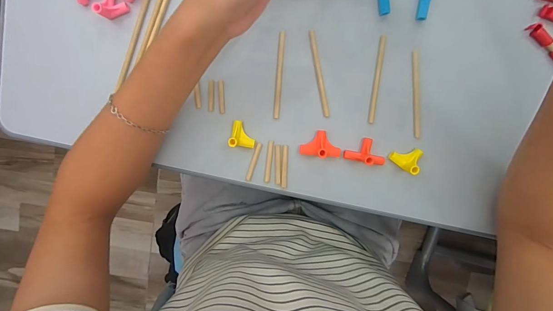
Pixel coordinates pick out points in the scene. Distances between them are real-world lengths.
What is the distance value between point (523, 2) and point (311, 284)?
0.349 metres

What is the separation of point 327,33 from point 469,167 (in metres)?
0.203

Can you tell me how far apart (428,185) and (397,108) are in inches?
3.54

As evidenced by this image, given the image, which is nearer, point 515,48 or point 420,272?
point 515,48

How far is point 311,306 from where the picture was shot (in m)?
0.278

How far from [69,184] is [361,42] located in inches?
12.30

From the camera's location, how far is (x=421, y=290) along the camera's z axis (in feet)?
3.279

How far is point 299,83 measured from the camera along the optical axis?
31.9 cm

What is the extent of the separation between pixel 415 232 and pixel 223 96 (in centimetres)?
95.0

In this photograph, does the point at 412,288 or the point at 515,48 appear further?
the point at 412,288

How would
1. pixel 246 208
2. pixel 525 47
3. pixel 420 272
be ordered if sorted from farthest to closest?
1. pixel 420 272
2. pixel 246 208
3. pixel 525 47

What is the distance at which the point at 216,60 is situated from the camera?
1.037 feet

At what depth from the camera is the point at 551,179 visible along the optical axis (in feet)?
0.792

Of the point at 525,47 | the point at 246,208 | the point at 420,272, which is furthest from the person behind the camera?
the point at 420,272

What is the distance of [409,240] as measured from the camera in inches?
41.71

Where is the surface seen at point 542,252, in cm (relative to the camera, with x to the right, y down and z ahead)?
(21.5, 7.8, 25.3)

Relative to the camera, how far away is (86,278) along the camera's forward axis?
24.9 centimetres

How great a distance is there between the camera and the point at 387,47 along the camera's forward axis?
12.39 inches

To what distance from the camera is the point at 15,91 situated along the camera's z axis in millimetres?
336

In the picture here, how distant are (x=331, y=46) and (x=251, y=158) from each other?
140 millimetres

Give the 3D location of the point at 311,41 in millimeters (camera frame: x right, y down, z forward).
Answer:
(35, -114, 312)

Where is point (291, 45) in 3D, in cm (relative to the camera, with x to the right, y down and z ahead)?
(1.5, -11.1, 31.3)

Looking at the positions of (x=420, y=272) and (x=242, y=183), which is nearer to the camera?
(x=242, y=183)
